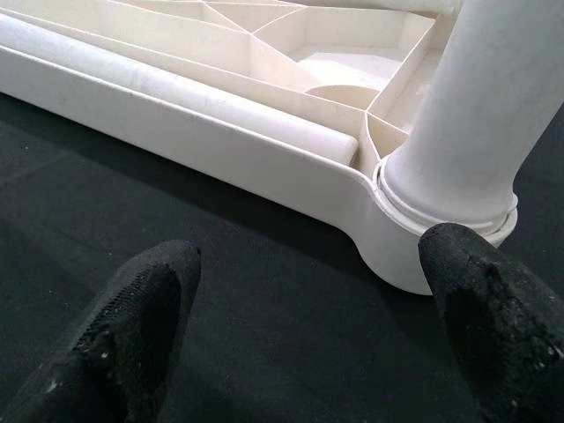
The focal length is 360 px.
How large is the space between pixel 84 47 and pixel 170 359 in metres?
0.202

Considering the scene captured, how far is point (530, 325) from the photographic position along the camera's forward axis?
61mm

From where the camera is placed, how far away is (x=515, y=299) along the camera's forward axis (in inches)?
2.53

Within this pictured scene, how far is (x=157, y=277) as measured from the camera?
0.245ft

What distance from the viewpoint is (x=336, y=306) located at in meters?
0.145

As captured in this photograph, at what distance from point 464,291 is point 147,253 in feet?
0.227

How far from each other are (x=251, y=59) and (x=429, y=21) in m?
0.177

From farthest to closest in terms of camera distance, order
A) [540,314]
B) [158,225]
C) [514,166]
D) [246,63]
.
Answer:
[246,63], [158,225], [514,166], [540,314]

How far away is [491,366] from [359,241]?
0.298ft

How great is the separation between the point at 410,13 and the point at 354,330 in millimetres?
308

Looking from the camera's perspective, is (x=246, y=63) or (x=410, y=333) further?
(x=246, y=63)

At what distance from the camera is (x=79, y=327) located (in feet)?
0.200

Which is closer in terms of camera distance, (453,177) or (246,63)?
(453,177)

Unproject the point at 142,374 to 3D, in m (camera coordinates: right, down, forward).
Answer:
(-0.025, 0.030, 0.067)

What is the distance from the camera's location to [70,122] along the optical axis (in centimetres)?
23.3

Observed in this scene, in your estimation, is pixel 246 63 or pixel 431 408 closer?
pixel 431 408

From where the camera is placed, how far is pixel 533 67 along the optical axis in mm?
85

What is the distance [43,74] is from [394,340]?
22.4cm

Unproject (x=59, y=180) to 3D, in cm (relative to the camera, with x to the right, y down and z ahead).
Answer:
(-11.8, -1.8, 19.5)

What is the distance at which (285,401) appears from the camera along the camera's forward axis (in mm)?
119

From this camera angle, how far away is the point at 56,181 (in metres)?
0.194

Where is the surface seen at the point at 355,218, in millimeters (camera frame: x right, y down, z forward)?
(32, 3, 153)

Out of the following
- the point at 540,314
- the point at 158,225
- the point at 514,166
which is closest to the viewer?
the point at 540,314
